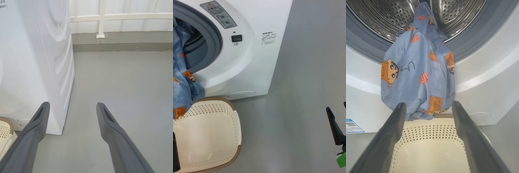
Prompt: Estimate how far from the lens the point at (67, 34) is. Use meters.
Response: Approximately 0.472 meters

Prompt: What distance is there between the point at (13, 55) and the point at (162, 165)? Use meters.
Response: Approximately 0.527 meters

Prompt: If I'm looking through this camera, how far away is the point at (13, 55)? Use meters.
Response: Approximately 0.213 meters

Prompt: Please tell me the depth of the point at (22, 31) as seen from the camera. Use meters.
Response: Approximately 0.184 meters

